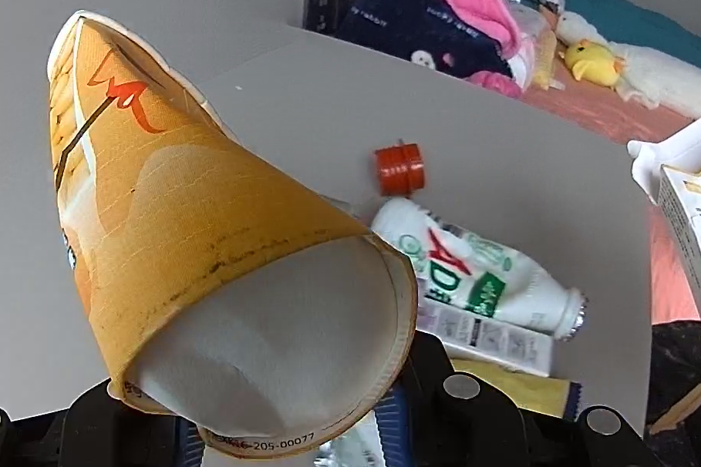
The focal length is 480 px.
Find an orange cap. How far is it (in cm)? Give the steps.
Location: (400, 168)
Edge pixels: (375, 175), (425, 167)
Apparent size = sqrt((425 - 375)^2 + (175 - 167)^2) = 51 px
Physical size ≈ 3.6 cm
Distance from the camera = focal length * physical size / apparent size = 480 * 3.6 / 51 = 33.9 cm
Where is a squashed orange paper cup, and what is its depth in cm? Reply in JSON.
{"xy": [210, 257], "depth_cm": 6.0}
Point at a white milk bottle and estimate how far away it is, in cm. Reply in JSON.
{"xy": [480, 280], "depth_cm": 25.3}
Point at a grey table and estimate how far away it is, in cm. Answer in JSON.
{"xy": [510, 133], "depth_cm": 44.5}
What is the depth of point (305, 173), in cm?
36.9
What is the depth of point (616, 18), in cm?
148.4
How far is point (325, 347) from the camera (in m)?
0.068
